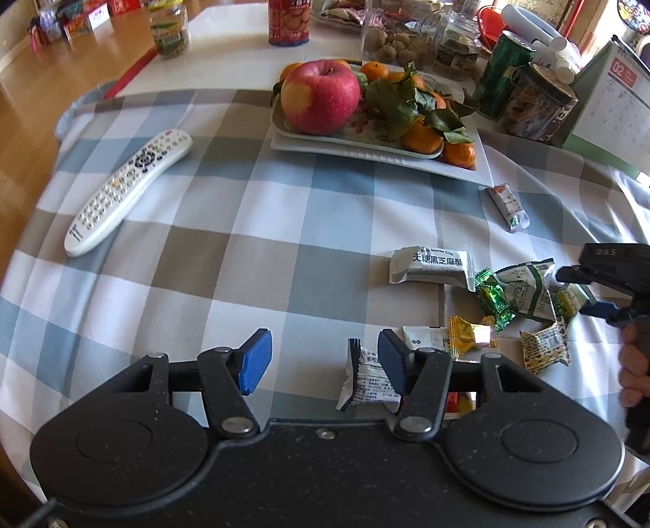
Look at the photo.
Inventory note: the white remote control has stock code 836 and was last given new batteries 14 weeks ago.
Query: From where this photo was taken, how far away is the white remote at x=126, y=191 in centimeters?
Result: Looks like 24.5cm.
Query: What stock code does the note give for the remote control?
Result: Stock code 836
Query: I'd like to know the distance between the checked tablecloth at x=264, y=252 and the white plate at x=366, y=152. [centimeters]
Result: It's about 14.1cm.
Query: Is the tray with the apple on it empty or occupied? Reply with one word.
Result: Occupied
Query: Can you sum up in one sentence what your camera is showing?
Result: A table with a checked blue, grey and white cloth holds a white remote control, a scatter of wrapped sweets and a tray of fruit, with black gripper parts in the foreground.
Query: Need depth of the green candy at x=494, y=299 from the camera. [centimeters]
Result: It's roughly 23.8cm from the lens.
